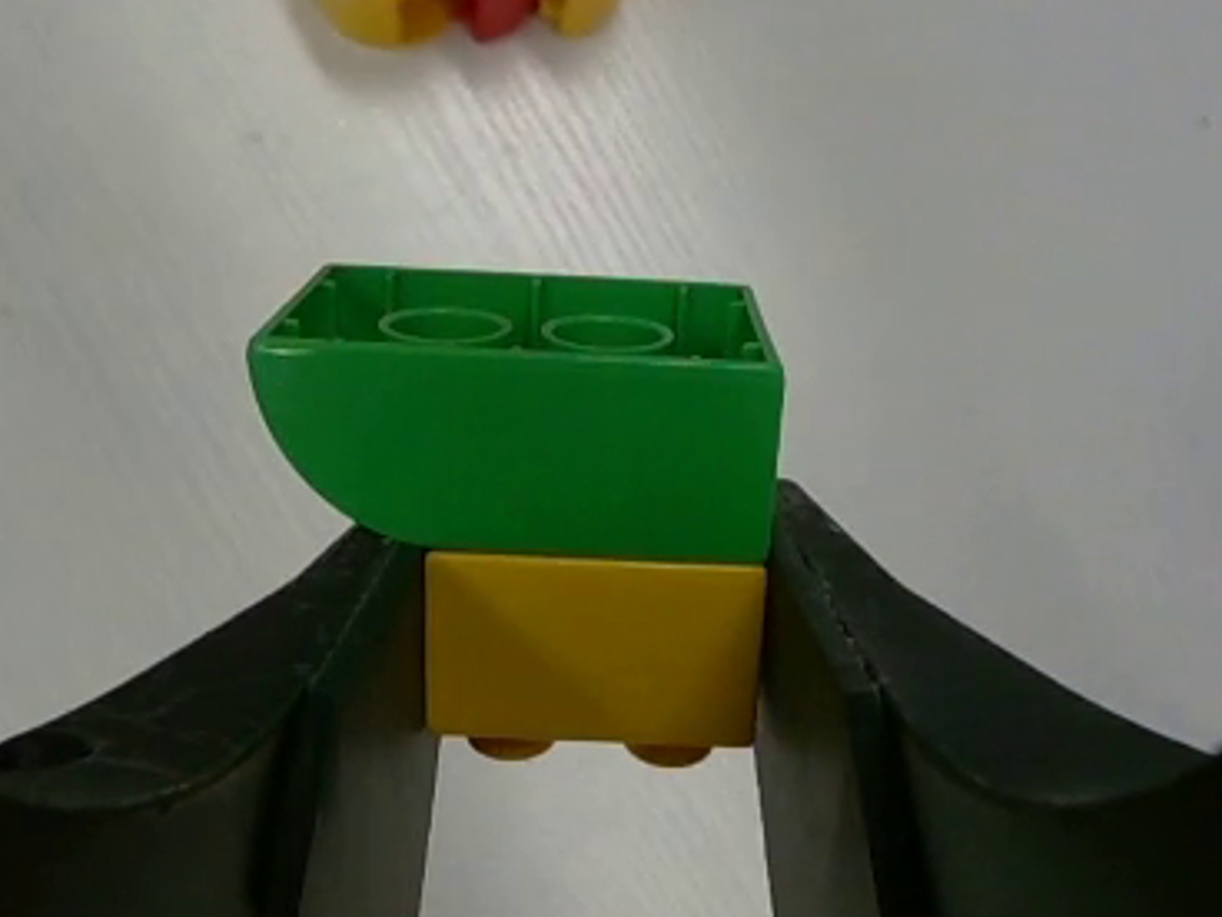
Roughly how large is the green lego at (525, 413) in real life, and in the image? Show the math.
Actual span ≈ 4.5 cm
Edge pixels: (261, 400), (778, 426)
Span in the image = √((778 − 261)² + (426 − 400)²) = 518 px
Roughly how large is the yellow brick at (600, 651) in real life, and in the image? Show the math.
Actual span ≈ 3.0 cm
Edge pixels: (426, 643), (754, 659)
Span in the image = √((754 − 426)² + (659 − 643)²) = 328 px
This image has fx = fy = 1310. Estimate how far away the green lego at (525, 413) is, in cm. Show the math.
Depth = focal length × actual span ÷ span in the image = 1310 × 4.5 ÷ 518 = 11.4 cm
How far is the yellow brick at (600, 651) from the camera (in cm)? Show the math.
Depth = focal length × actual span ÷ span in the image = 1310 × 3.0 ÷ 328 = 12.0 cm
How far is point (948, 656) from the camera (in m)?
0.09
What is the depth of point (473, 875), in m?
0.28
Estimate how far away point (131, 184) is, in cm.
30.2
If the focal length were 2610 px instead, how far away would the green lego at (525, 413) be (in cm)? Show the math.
Depth = focal length × actual span ÷ span in the image = 2610 × 4.5 ÷ 518 = 22.7 cm
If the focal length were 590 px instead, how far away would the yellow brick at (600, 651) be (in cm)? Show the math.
Depth = focal length × actual span ÷ span in the image = 590 × 3.0 ÷ 328 = 5.4 cm
